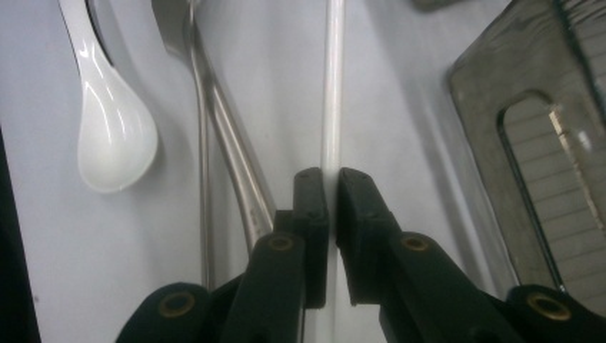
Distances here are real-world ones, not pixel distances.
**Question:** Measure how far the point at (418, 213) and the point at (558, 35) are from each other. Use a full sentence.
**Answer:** Measured point to point, the point at (418, 213) and the point at (558, 35) are 9.4 centimeters apart.

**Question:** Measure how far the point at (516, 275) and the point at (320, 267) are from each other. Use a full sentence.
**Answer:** Measured point to point, the point at (516, 275) and the point at (320, 267) are 13.4 centimeters apart.

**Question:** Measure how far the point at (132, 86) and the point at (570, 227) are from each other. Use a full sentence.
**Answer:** Measured point to point, the point at (132, 86) and the point at (570, 227) are 21.2 centimeters apart.

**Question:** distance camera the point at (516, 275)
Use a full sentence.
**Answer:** From where the picture was taken, the point at (516, 275) is about 15.3 centimeters away.

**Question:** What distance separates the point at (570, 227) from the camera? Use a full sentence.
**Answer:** The point at (570, 227) is at a depth of 11.2 centimeters.

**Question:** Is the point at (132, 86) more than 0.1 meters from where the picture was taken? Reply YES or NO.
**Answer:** YES

